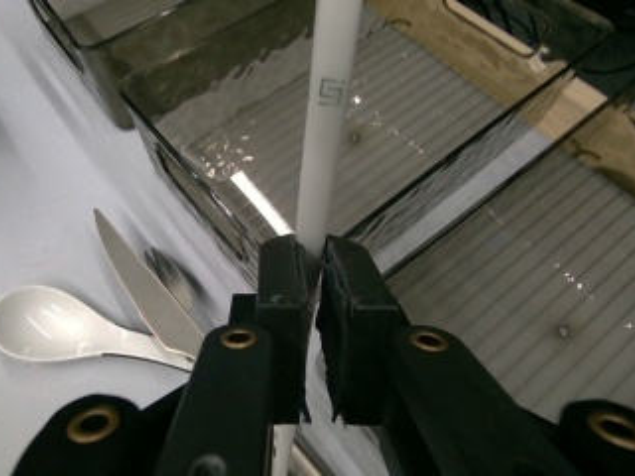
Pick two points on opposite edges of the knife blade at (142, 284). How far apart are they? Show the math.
True size ≈ 1.7 cm
Endpoints: (129, 295), (154, 276)
Apparent size = √((154 - 129)² + (295 - 276)²) = 31 px
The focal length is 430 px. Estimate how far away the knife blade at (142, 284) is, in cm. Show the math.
Distance = focal length · true size / apparent size = 430 · 1.7 / 31 = 23.6 cm
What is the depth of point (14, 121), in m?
0.334
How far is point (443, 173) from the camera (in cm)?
22.8
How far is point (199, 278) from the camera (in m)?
0.267
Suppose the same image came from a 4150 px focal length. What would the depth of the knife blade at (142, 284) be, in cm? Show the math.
Distance = focal length · true size / apparent size = 4150 · 1.7 / 31 = 227.6 cm
